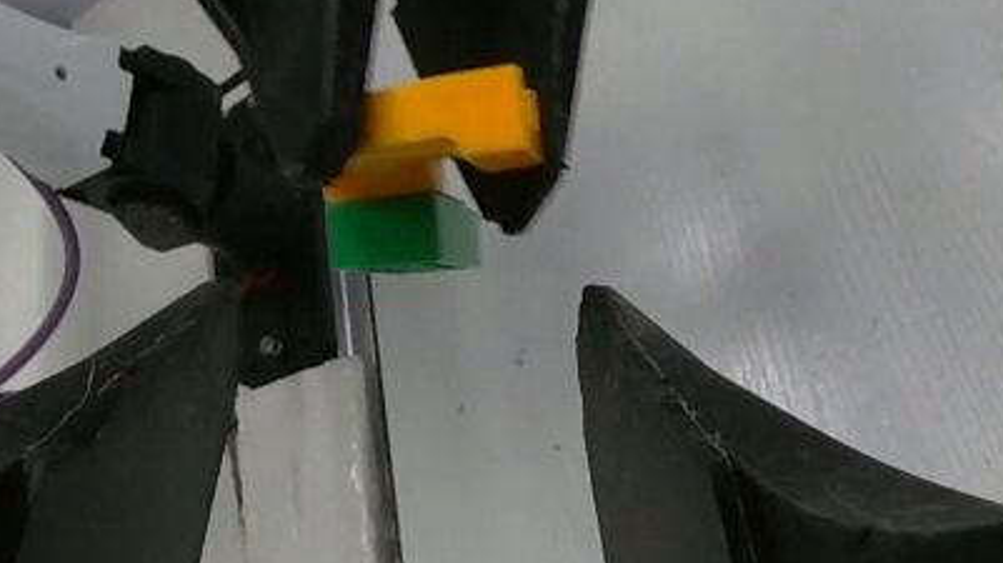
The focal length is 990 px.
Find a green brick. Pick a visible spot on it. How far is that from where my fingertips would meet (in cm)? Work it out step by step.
Where the fingertips would meet: pixel (404, 304), depth ≈ 14.9 cm
Green brick: pixel (428, 231), depth ≈ 13.7 cm
Ahead = object depth - fingertip depth = 13.7 - 14.9 = -1.2 cm
Right of the fingertips ≈ 0.4 cm
Down from the fingertips ≈ -1.2 cm
Straight-line distance = √(ahead² + right² + down²) = √((-1.2)² + 0.4² + (-1.2)²) = 1.7 cm
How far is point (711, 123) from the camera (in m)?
0.454
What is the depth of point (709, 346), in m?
0.416
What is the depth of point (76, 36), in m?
0.474
